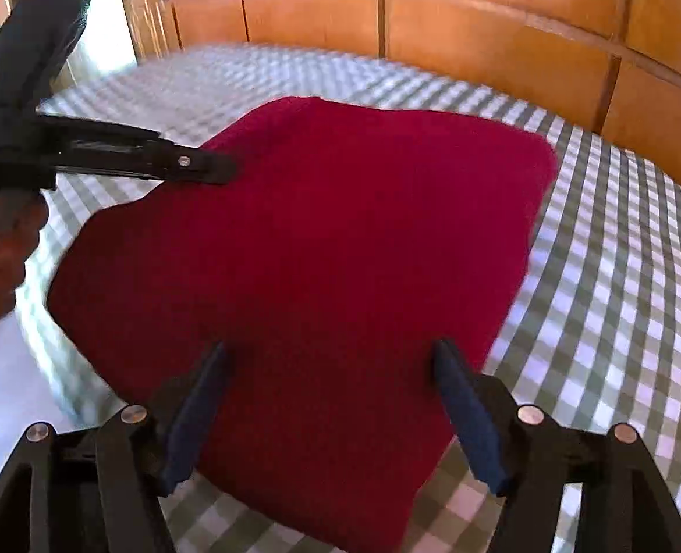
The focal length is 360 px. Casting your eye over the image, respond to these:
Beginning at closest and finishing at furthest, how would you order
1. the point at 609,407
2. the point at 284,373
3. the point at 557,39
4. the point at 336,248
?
the point at 284,373 → the point at 336,248 → the point at 609,407 → the point at 557,39

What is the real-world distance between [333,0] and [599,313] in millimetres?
655

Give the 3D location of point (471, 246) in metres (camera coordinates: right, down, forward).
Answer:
(0.057, -0.012, 0.150)

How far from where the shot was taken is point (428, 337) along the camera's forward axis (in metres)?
0.129

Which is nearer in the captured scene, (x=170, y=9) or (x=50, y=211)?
(x=50, y=211)

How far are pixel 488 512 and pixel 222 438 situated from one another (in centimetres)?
14.0

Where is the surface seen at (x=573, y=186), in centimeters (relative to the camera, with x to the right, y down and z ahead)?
(24.6, -9.0, 31.3)

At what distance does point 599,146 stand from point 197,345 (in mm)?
505

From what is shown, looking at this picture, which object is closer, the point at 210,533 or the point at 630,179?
the point at 210,533

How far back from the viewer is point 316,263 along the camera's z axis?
0.142m

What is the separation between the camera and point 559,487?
0.052m

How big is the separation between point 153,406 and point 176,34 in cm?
116.9

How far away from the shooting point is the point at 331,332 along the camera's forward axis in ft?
0.422

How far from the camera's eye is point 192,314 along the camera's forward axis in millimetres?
131

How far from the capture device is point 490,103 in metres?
0.424

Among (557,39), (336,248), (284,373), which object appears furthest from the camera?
(557,39)

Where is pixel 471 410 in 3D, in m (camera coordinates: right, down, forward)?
(0.035, 0.036, 0.086)

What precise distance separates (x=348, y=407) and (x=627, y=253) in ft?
0.995

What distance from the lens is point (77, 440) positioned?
0.064 meters

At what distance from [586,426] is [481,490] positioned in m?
0.081

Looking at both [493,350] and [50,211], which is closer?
[493,350]

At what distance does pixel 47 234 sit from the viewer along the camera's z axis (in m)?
0.279

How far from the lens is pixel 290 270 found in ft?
0.461
